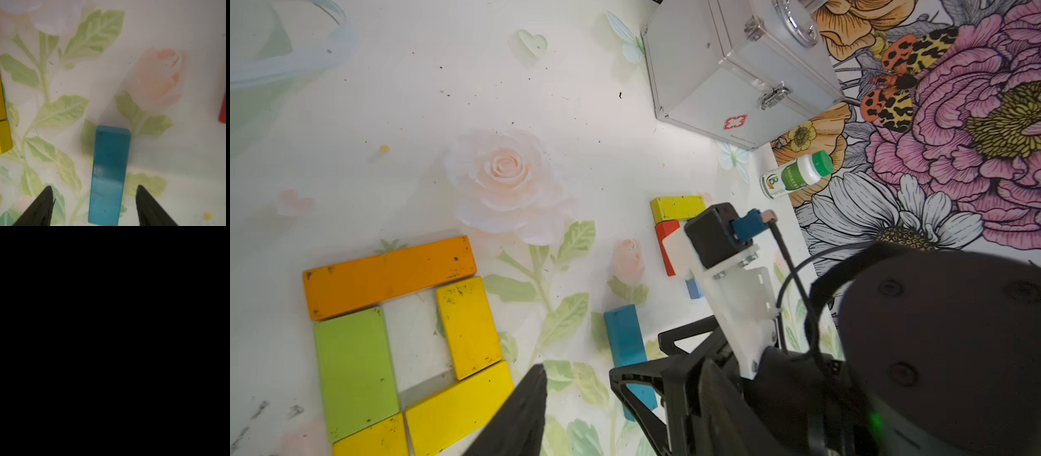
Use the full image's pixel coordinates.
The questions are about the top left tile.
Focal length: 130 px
Can you tell me how I should move the hand, sideways, vertically and forward or back, to get to the teal block at pixel x=109, y=172?
Answer: 0.5 inches to the right, then 0.0 inches up, then 0.6 inches forward
